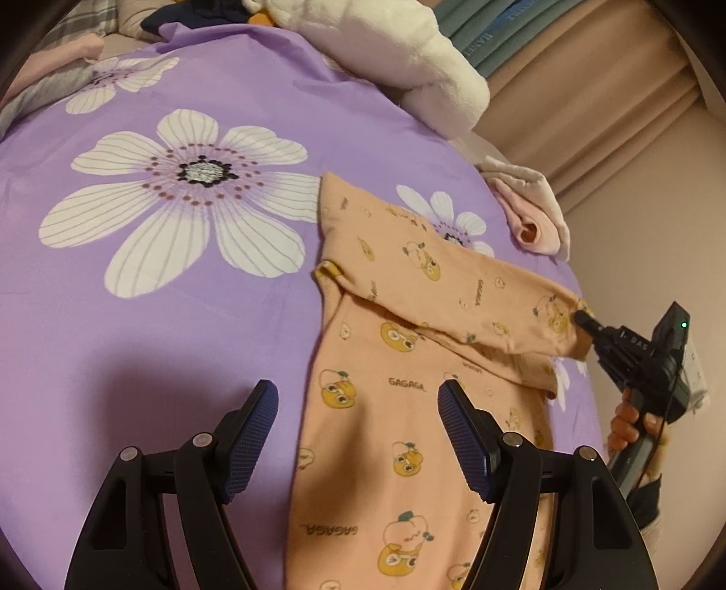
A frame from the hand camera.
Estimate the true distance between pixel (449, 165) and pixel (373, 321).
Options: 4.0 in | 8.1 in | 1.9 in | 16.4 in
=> 16.4 in
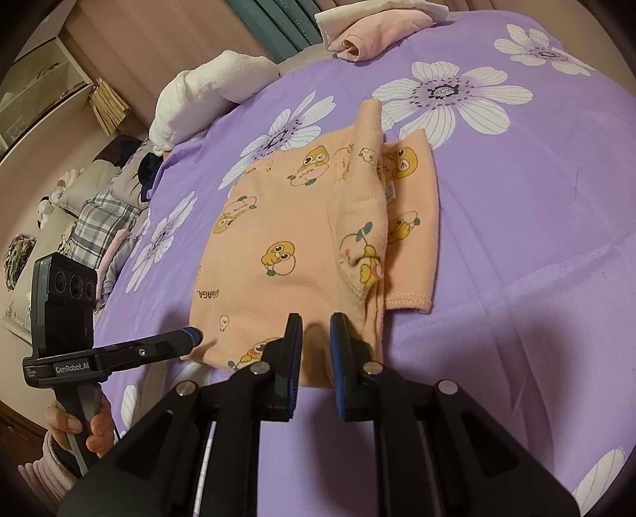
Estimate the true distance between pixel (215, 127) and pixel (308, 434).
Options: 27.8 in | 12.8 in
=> 27.8 in
